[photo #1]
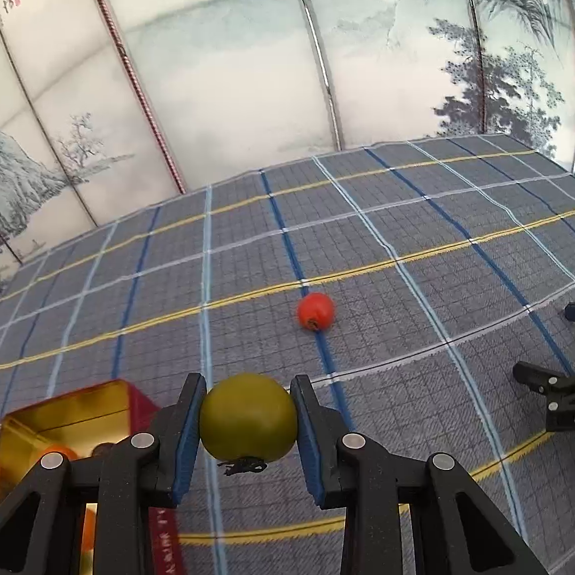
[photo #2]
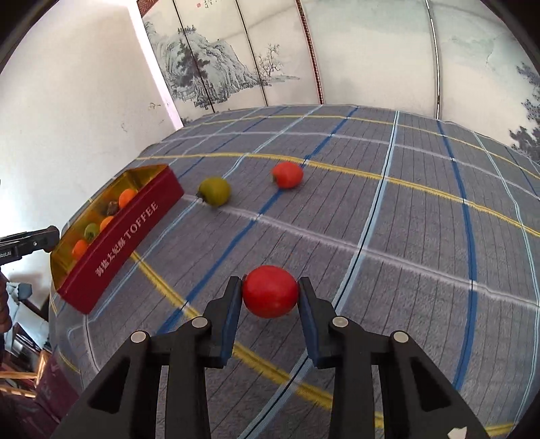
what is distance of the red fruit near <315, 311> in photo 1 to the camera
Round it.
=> 0.25 m
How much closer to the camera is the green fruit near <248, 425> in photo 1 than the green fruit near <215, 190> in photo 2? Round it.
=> 0.13 m
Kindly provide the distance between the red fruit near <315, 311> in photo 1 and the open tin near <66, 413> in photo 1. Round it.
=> 0.25 m
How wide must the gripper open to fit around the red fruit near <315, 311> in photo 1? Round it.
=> 0.03 m
